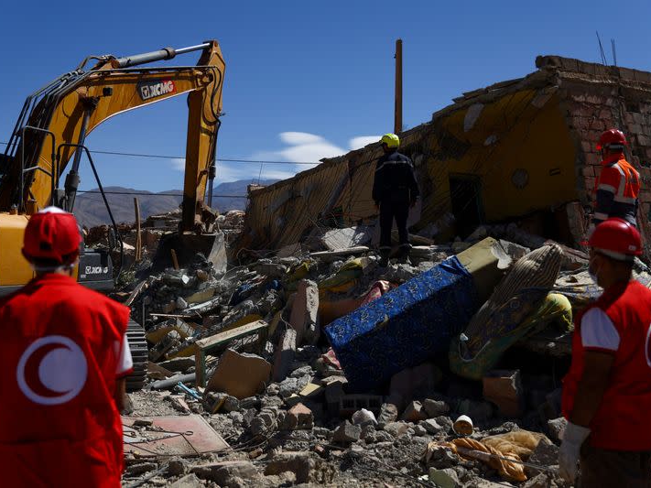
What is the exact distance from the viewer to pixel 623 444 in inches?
88.2

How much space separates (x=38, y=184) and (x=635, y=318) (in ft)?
19.7

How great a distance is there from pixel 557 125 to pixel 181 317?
651cm

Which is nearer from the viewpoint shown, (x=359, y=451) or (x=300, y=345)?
(x=359, y=451)

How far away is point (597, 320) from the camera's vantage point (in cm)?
221

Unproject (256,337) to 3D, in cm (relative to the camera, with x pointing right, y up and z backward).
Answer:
(-86, -116, -788)

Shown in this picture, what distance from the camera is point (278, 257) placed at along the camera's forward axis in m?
12.0

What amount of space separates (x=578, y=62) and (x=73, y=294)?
363 inches

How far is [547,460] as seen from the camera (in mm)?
4032

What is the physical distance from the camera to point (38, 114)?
22.3 ft

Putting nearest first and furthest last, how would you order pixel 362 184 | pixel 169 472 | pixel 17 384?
1. pixel 17 384
2. pixel 169 472
3. pixel 362 184

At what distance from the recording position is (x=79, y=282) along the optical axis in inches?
241

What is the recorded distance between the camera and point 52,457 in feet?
6.41

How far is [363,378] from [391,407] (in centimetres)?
52

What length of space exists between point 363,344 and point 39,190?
3.74 metres

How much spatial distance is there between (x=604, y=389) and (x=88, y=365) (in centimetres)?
176

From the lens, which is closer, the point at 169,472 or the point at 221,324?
the point at 169,472

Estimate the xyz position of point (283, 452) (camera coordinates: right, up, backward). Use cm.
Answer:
(-31, -156, -471)

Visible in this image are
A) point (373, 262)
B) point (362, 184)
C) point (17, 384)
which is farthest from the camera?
point (362, 184)

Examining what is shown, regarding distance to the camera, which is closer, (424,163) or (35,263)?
(35,263)

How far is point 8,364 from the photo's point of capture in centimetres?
197

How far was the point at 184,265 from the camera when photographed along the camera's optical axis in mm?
11584

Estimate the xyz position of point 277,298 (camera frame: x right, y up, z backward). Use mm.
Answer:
(-660, -762, -8765)
